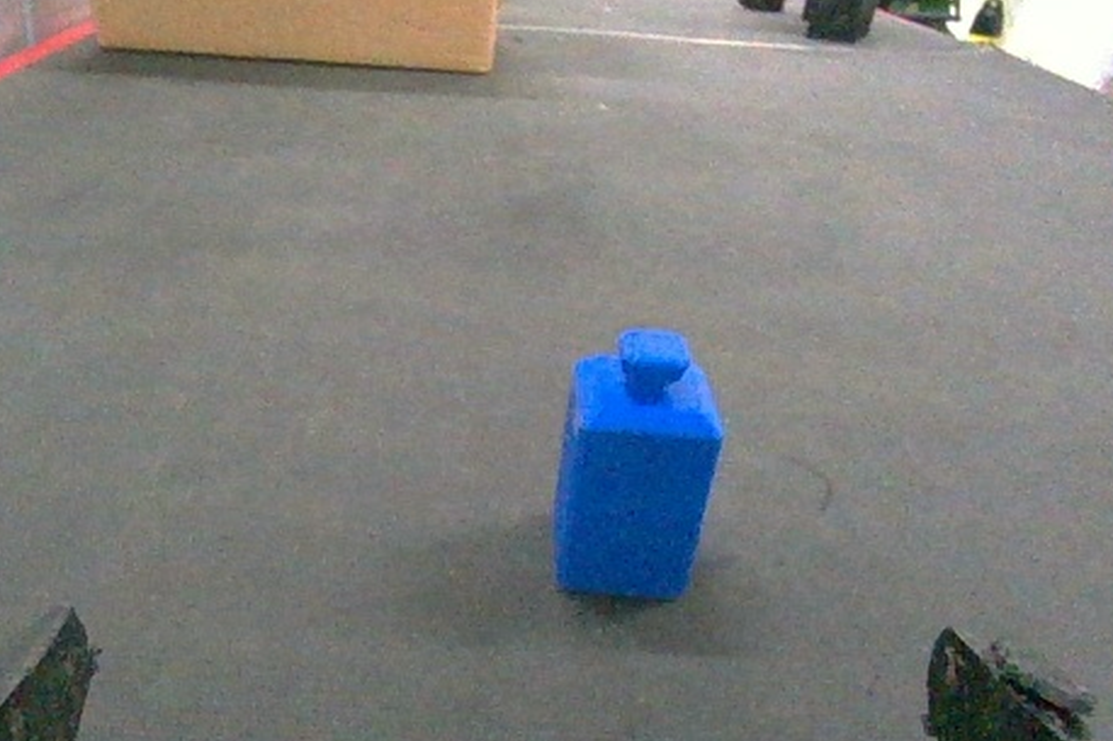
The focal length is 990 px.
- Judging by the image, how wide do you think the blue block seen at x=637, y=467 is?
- 2.0 in
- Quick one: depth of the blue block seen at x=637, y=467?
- 12.4 in
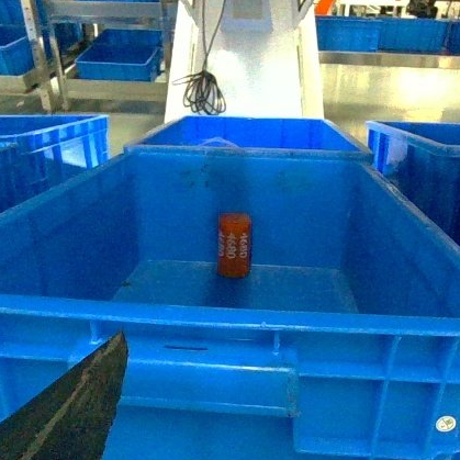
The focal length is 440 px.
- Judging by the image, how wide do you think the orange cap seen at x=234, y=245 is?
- 1.6 in
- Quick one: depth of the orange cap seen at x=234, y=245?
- 22.6 in
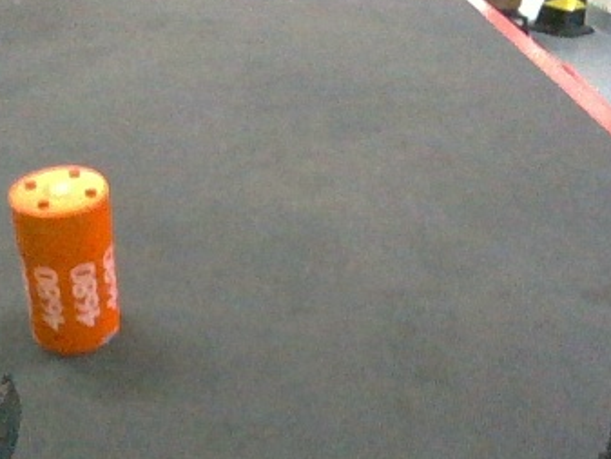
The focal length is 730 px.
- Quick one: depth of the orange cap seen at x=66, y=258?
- 12.9 in
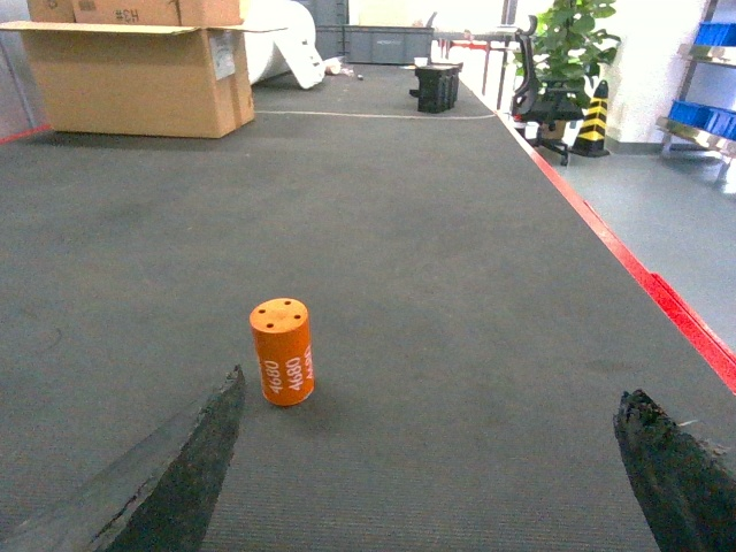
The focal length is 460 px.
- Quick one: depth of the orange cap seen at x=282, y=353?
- 13.9 in
